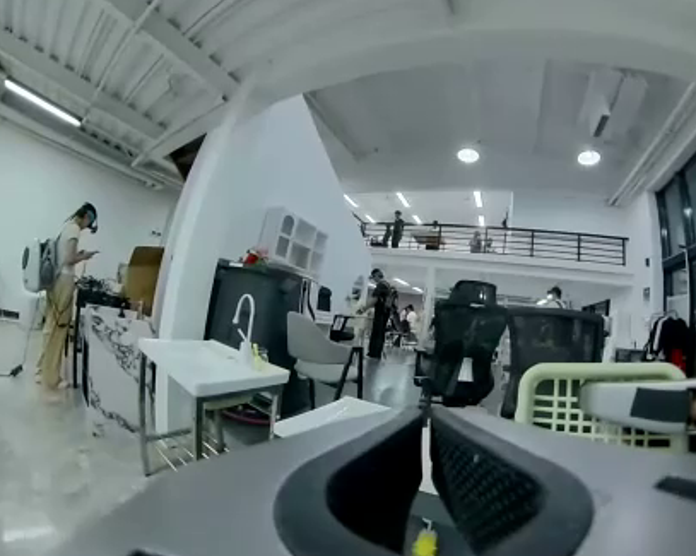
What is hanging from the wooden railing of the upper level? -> The railing is black, not wooden.
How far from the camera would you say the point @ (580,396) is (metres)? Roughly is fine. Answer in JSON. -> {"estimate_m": 0.1}
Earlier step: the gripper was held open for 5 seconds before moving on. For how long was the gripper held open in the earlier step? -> The gripper was held open for 5 seconds.
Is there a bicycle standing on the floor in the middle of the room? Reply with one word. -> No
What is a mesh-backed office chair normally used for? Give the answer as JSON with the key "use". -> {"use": "sitting on"}
